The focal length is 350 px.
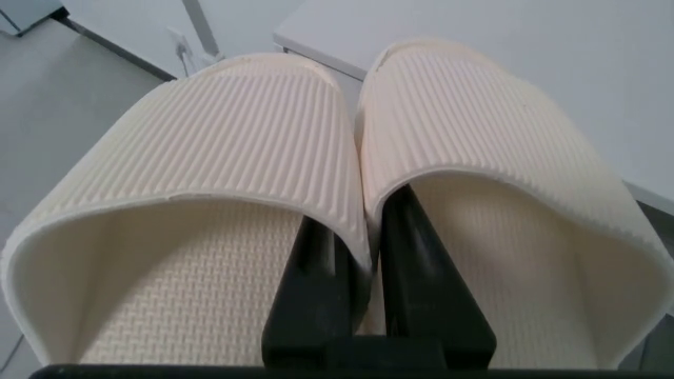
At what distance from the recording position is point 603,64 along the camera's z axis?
27.7 cm

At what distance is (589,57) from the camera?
0.28 m

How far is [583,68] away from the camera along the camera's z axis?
282 mm

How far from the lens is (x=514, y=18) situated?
0.31m

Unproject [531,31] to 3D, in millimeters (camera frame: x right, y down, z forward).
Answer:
(173, -138, 301)

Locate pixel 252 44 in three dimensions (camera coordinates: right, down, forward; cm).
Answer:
(-13.7, -23.8, 57.4)

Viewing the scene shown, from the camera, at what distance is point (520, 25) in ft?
1.00

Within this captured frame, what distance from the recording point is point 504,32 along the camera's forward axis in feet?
1.00

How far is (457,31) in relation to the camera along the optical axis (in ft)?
1.04

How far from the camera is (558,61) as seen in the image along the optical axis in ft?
0.95

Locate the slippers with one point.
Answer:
(263,137)
